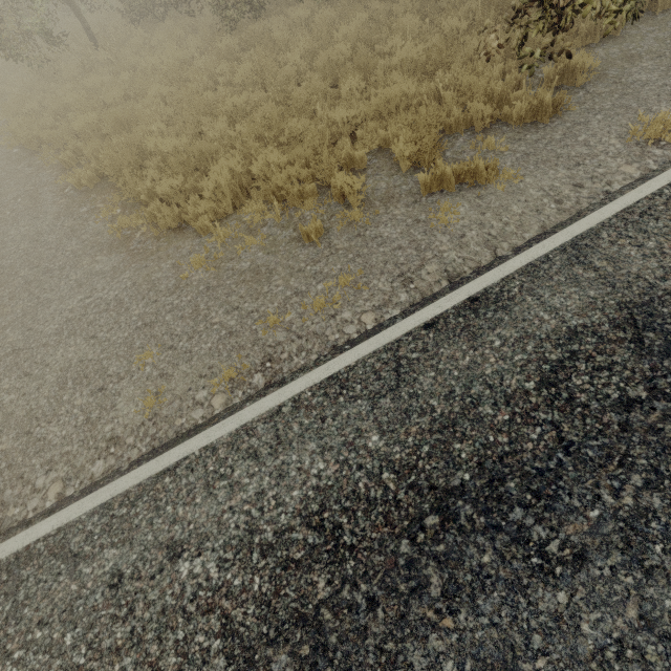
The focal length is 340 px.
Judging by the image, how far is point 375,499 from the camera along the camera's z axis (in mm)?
2777

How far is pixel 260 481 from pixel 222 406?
1.06 m

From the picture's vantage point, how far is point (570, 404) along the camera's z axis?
2840mm

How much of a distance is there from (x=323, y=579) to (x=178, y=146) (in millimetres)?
7963

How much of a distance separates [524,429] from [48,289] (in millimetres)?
7679

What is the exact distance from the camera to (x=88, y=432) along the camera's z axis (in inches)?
158

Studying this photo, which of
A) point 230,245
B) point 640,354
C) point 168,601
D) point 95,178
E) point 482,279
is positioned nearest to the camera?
point 168,601

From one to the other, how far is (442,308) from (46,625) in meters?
4.61

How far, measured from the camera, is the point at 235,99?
23.5 feet

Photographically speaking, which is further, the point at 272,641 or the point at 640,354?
the point at 640,354

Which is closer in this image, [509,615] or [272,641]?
[509,615]

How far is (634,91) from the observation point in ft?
17.1

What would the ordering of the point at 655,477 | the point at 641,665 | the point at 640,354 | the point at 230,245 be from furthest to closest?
the point at 230,245
the point at 640,354
the point at 655,477
the point at 641,665

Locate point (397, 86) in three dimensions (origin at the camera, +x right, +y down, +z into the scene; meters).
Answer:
(1.13, -4.53, 6.10)

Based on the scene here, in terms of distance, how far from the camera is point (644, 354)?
9.59 ft

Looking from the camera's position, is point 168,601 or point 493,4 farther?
point 493,4

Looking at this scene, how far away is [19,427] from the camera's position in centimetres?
429

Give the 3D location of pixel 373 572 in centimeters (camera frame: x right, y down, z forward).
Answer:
(29, 177, 251)

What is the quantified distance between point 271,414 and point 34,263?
658 cm

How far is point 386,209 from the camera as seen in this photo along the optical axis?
16.4 ft

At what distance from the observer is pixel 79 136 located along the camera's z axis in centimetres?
885

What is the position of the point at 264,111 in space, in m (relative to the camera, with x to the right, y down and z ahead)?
(-1.42, -4.49, 6.73)

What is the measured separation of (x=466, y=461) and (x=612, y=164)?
460 cm
